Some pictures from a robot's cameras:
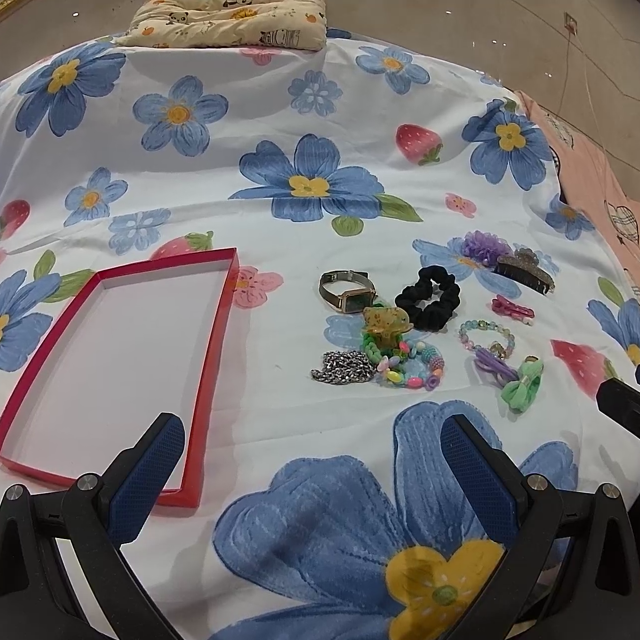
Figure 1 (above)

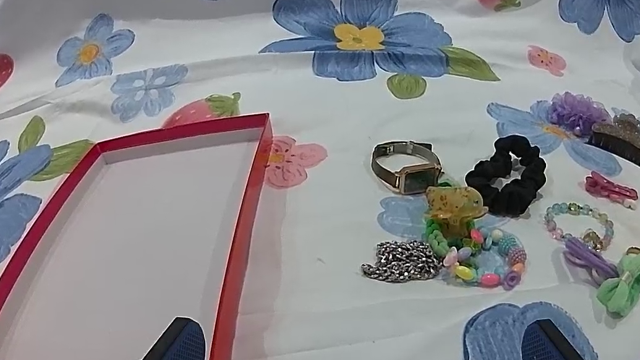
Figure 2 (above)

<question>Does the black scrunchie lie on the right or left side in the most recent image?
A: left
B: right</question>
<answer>B</answer>
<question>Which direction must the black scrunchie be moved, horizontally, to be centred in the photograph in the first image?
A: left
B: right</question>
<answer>A</answer>
